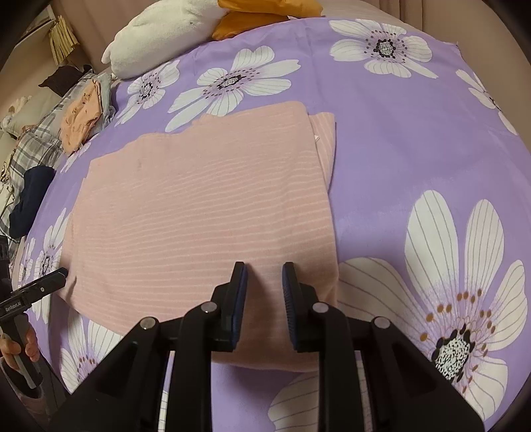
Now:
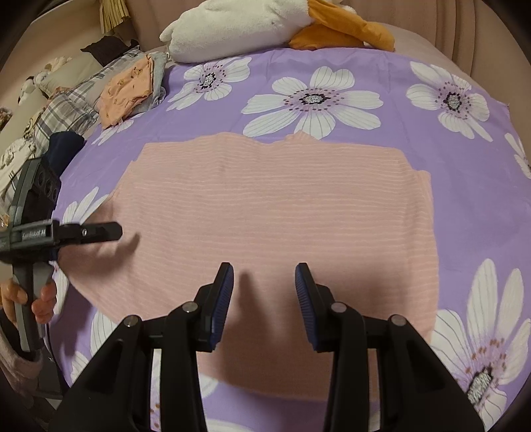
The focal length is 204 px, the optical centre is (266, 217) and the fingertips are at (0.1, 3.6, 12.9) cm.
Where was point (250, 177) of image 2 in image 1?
[160, 166]
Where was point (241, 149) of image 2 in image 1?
[154, 145]
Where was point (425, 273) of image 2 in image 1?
[310, 215]
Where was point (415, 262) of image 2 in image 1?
[292, 205]
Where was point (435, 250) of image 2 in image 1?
[321, 189]
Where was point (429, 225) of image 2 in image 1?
[317, 164]
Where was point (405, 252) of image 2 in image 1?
[281, 196]
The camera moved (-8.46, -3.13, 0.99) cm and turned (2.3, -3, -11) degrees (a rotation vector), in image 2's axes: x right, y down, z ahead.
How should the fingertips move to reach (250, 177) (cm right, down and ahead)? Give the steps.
In image 1: (160, 166)
Lens distortion: too large to triangulate
Estimated depth ≈ 20.1 cm
Right of the camera = (x − centre x) × depth ÷ focal length = (250 − 266) × 20.1 ÷ 204 = -1.6 cm
Down from the camera = (y − centre y) × depth ÷ focal length = (177 − 217) × 20.1 ÷ 204 = -3.9 cm
Offset = (right, down, depth) − fingertips = (-1.6, -3.9, 20.1) − (0.1, 3.6, 12.9) = (-1.7, -7.5, 7.2) cm
Between the fingers? no
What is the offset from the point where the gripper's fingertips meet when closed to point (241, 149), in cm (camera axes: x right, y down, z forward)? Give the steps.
In image 1: (154, 145)
Lens distortion: too large to triangulate
Estimated depth ≈ 22.5 cm
Right of the camera ≈ -2.9 cm
Down from the camera ≈ -7.8 cm
Offset = (right, down, depth) − fingertips = (-2.9, -7.8, 22.5) − (0.1, 3.6, 12.9) = (-3.0, -11.4, 9.6) cm
Between the fingers? no
